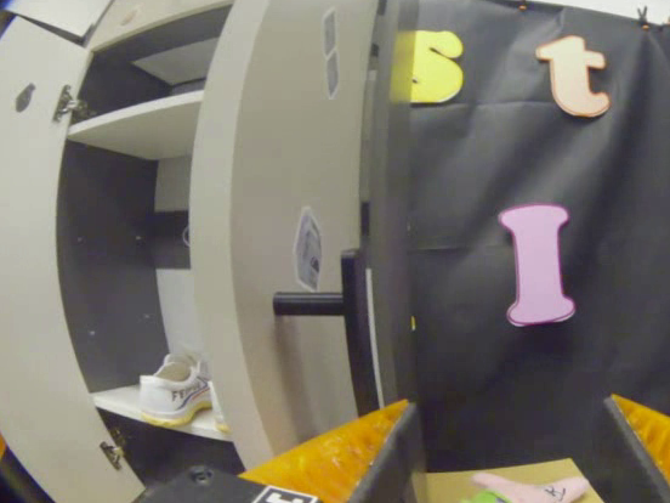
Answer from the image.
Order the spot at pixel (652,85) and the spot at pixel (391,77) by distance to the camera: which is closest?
spot at pixel (391,77)
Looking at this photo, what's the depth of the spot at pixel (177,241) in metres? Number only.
0.739
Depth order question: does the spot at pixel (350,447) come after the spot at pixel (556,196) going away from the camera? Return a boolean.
false
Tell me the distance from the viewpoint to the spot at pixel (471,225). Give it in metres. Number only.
0.865
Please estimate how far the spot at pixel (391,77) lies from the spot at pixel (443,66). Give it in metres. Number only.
0.667
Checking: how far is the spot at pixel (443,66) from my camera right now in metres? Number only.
0.871
